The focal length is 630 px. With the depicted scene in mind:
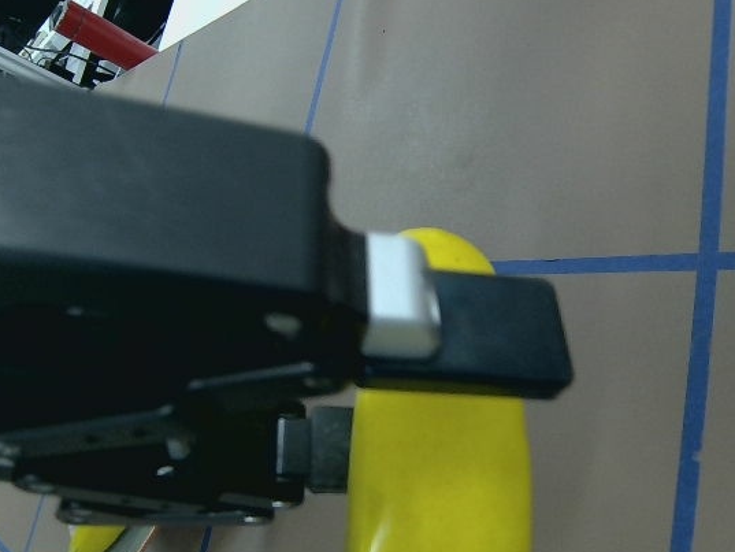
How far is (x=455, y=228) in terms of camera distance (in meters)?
0.476

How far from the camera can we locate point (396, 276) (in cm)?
9.3

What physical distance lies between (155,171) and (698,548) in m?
0.326

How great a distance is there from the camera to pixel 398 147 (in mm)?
551

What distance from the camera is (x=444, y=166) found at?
0.504 metres

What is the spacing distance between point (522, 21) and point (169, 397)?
0.472 meters

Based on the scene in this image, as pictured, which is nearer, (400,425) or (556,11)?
(400,425)

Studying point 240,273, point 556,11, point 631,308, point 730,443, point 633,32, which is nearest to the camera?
point 240,273

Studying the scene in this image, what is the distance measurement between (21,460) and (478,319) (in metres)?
0.098

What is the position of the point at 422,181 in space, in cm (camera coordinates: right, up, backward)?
(4.5, 7.7, -51.7)

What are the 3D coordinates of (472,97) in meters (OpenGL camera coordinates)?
(0.084, 0.142, -0.503)

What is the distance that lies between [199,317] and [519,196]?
0.388 m

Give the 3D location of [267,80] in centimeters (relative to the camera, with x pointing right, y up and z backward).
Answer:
(-12.0, 23.5, -75.6)

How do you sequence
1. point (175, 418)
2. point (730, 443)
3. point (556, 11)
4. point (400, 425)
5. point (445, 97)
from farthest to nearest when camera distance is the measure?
point (445, 97)
point (556, 11)
point (730, 443)
point (400, 425)
point (175, 418)

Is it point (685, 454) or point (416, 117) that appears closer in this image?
point (685, 454)

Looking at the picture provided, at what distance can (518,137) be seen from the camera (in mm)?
460

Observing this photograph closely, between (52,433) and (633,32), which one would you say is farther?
(633,32)

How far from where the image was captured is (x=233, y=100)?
0.805 meters

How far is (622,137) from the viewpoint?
1.311ft

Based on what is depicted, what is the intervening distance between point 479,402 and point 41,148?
0.091 m

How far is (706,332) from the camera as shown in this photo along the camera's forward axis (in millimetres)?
331

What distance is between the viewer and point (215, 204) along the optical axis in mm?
77

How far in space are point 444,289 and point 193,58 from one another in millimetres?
940
